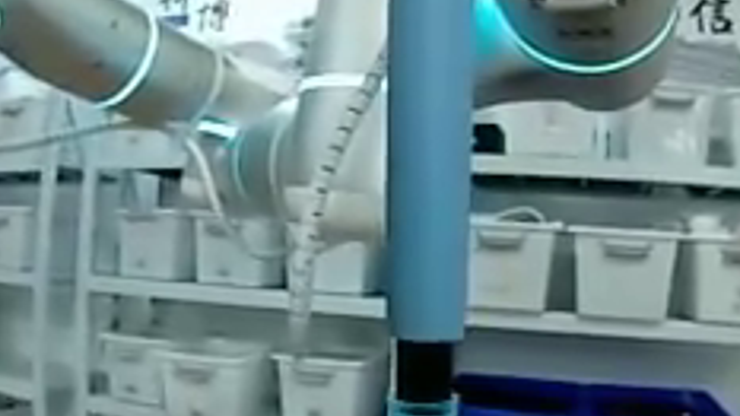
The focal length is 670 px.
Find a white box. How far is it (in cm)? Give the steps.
Position in the image: (620, 261)
Endpoints: (621, 319), (627, 230)
Span in pixels = √((627 - 621)² + (319 - 230)²) = 89 px
Physical span ≈ 23.0 cm
Depth = focal length × physical span / span in pixels = 670 × 23.0 / 89 = 173.1 cm
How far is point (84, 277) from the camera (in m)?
2.077
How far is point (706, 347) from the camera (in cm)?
218.9
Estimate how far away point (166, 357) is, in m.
1.898
